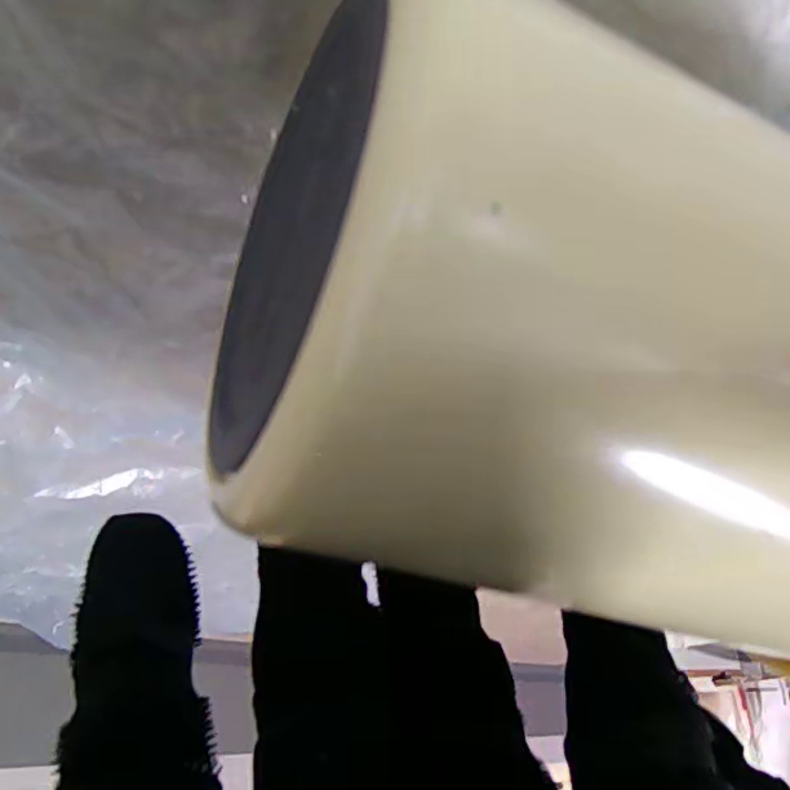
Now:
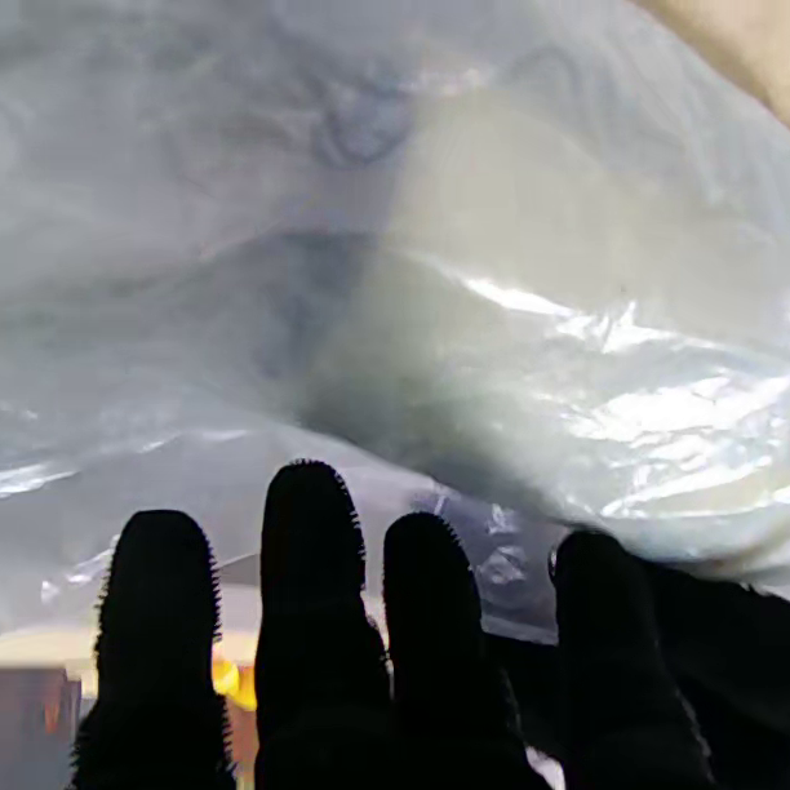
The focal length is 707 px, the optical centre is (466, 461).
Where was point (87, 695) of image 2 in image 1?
out of view
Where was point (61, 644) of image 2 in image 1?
out of view
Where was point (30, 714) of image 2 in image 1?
out of view
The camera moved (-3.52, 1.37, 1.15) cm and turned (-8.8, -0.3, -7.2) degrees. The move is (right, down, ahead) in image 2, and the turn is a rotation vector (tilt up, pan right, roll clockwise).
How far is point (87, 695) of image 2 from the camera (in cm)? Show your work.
Same point in image 1: out of view, so can't triangulate
Estimated depth ≈ 40.5 cm
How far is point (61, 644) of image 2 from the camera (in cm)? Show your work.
Same point in image 1: out of view, so can't triangulate
Estimated depth ≈ 40.4 cm
